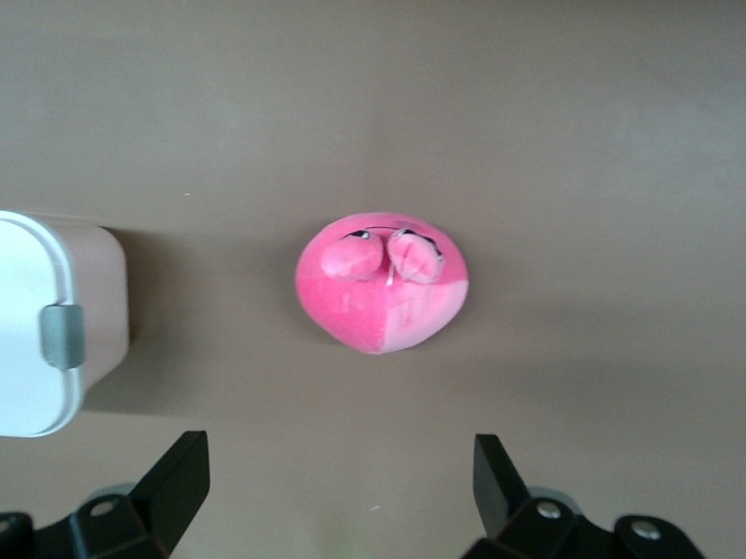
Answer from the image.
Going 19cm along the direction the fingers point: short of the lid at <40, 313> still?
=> Yes
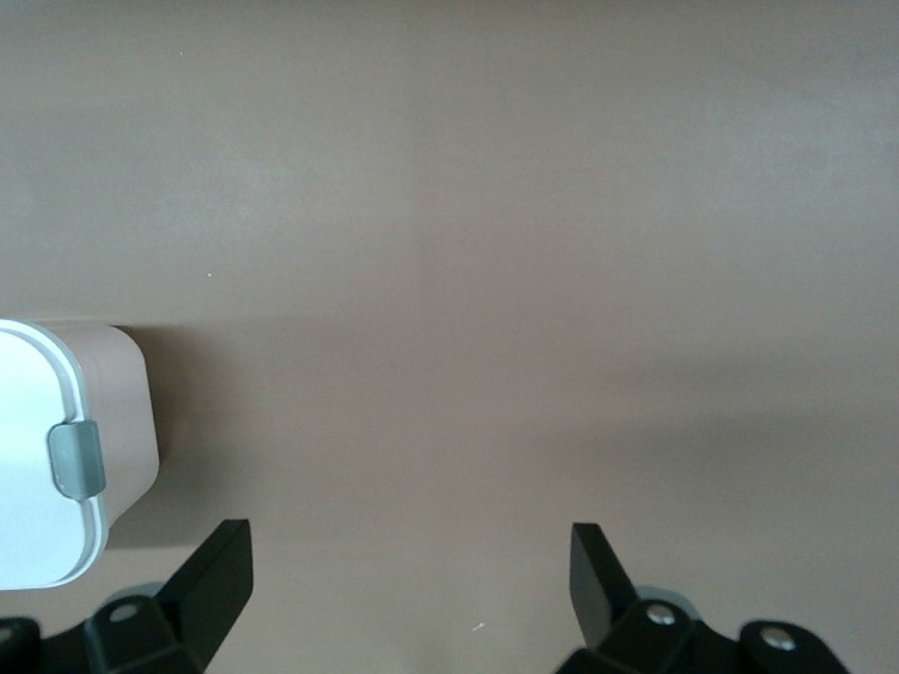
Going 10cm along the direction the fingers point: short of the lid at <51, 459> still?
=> Yes
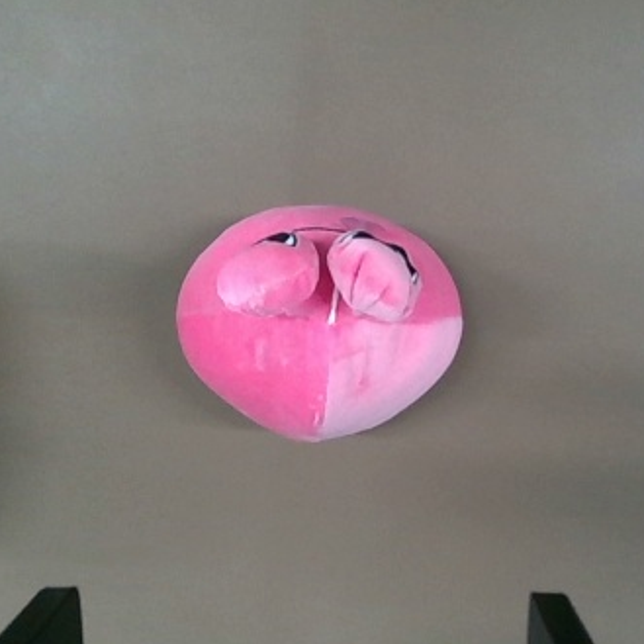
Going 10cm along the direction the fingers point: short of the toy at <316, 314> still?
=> Yes
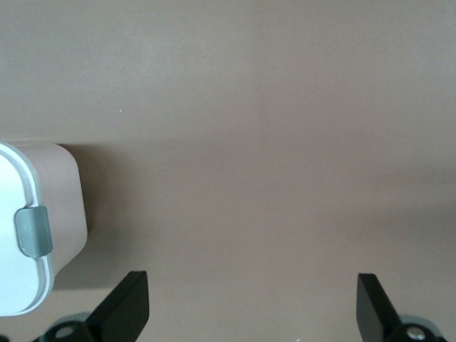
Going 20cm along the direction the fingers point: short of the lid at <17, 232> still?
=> Yes
